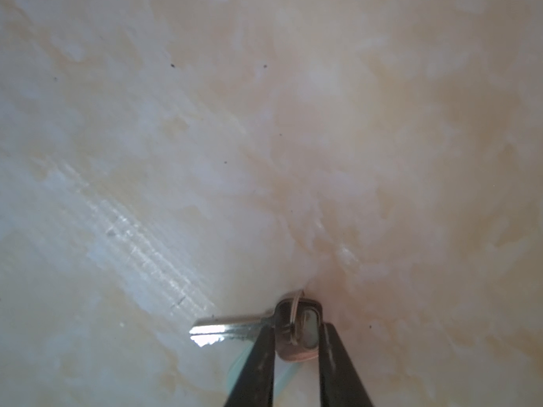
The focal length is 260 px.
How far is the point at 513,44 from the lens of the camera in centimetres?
9.2

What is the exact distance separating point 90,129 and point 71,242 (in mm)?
41

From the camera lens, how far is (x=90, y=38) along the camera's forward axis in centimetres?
9.7

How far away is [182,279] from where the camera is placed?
11.1 centimetres

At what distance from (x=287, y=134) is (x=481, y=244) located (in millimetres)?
93

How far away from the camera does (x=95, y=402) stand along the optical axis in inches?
4.74

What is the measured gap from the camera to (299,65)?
0.10m

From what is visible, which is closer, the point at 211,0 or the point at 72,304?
the point at 211,0

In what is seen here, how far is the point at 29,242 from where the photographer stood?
0.11m

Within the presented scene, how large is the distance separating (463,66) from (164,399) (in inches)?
6.92

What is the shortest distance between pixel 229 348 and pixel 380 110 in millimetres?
110

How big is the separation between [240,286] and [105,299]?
53mm

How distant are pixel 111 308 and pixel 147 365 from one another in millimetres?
27

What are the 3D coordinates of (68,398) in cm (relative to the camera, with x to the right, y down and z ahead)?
(-8.1, 7.3, 12.0)

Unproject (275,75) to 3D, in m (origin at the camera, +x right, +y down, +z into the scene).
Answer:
(0.002, -0.045, 0.097)

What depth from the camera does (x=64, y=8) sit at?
0.10m

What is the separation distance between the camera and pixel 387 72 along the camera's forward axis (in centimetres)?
9.5

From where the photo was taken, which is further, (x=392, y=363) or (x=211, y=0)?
(x=392, y=363)

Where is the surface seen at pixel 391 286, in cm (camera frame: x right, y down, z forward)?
(5.1, 3.3, 11.0)

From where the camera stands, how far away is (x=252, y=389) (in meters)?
0.07
